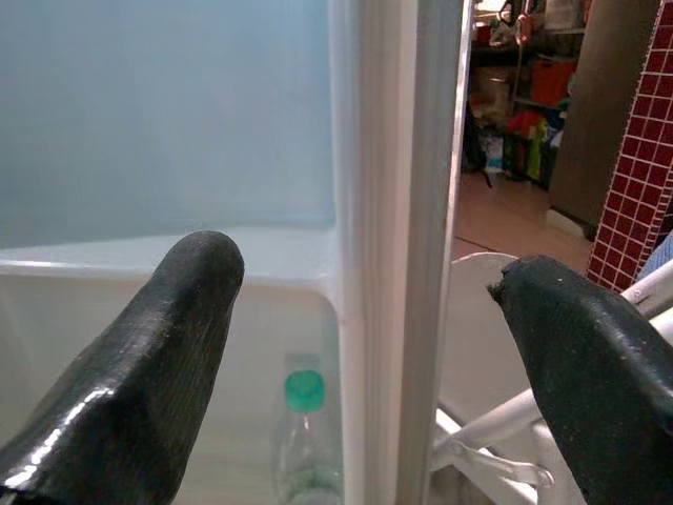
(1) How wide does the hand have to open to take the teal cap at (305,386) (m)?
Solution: 0.029 m
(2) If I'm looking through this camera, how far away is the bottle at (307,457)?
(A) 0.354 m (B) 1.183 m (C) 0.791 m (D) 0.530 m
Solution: A
